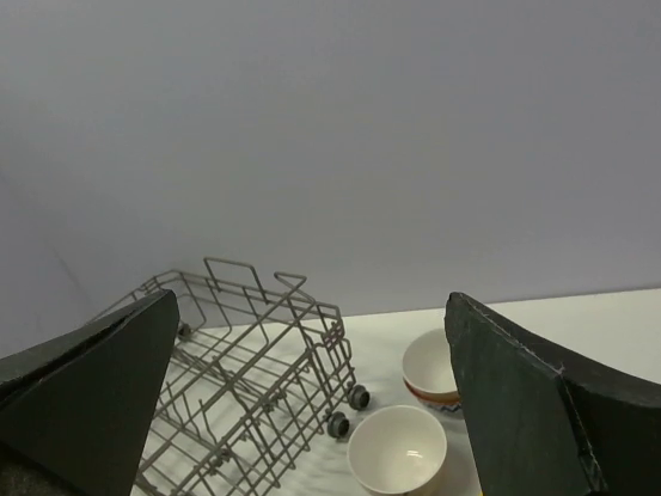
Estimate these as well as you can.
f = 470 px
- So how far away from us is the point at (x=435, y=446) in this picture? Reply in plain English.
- It's 0.556 m away.
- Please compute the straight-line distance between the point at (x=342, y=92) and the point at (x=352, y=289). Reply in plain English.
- Straight line: 0.349 m.
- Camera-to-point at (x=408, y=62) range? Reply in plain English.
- Maybe 0.618 m.
